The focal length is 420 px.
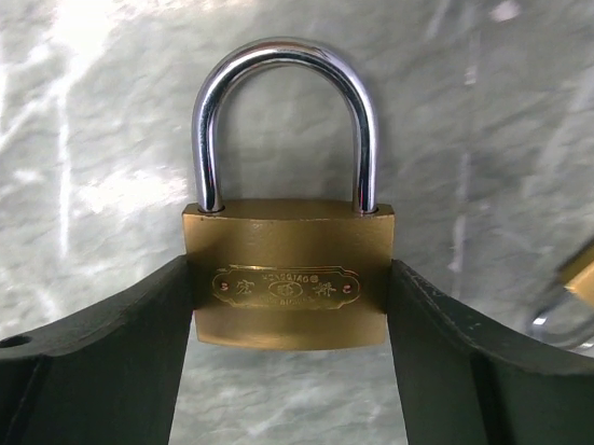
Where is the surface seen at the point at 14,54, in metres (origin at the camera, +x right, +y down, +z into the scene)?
(-0.084, -0.050, 0.126)

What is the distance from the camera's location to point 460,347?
74 mm

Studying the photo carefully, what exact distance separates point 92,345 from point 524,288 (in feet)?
0.485

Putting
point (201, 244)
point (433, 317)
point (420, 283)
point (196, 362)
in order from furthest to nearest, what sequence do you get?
1. point (196, 362)
2. point (201, 244)
3. point (420, 283)
4. point (433, 317)

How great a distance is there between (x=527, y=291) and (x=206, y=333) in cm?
12.1

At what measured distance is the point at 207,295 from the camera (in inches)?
5.55

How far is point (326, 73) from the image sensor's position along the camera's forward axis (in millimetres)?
122

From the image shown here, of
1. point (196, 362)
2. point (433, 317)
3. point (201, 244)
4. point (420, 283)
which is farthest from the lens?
point (196, 362)

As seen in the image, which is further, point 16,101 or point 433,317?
point 16,101

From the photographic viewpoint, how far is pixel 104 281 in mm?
158

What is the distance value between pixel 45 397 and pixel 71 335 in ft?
0.059

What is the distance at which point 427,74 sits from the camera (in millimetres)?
127

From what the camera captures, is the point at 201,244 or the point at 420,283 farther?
the point at 201,244

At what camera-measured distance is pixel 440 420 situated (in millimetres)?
84

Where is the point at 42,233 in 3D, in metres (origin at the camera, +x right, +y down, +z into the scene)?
(-0.089, 0.004, 0.150)

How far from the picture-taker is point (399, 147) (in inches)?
5.35

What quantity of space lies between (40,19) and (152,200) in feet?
0.201

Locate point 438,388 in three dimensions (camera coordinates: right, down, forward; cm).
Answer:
(2.9, 3.4, 8.6)

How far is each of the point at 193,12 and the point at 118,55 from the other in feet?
0.086

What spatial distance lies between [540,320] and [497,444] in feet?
0.396

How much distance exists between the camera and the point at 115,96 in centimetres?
13.0

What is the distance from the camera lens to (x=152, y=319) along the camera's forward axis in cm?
10.5
